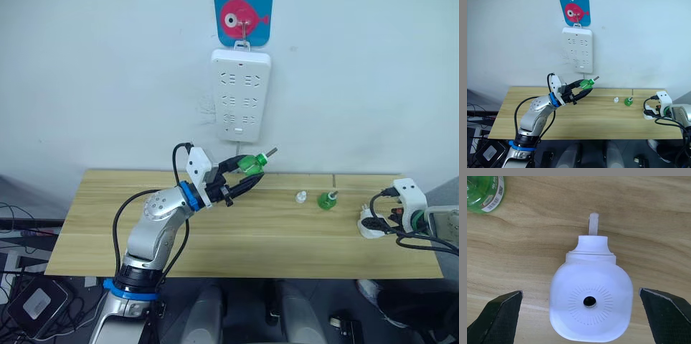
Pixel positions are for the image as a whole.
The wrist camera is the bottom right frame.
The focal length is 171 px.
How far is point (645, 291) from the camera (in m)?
0.097
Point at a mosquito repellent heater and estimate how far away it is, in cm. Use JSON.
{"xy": [590, 301], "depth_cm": 10.0}
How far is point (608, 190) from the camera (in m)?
0.136
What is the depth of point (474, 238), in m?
0.150
